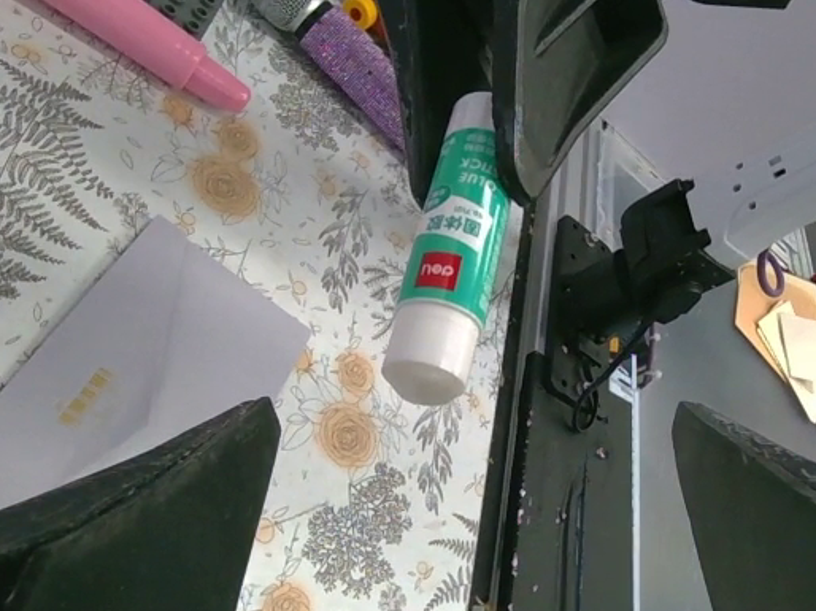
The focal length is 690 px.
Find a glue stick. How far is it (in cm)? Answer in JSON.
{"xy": [451, 246], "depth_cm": 14.1}
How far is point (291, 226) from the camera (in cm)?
44.4
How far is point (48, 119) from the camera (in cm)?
36.3
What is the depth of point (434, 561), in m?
0.415
